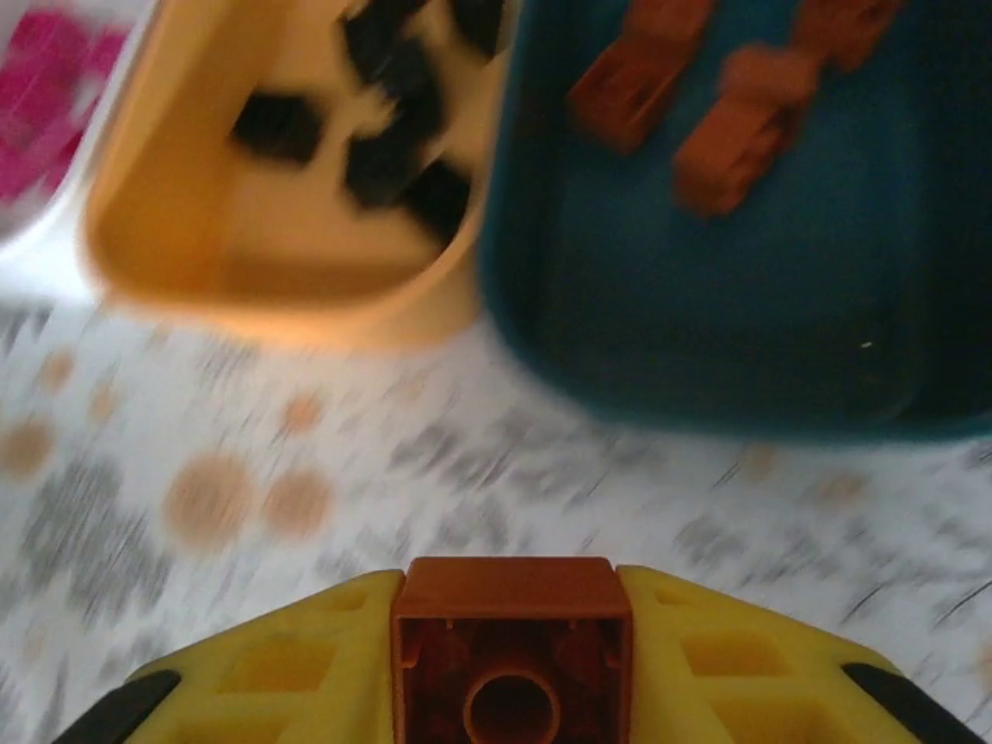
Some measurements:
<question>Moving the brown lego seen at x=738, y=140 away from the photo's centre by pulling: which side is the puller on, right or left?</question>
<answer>Right.</answer>
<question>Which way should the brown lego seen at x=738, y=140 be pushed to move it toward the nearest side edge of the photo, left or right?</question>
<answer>Right.</answer>
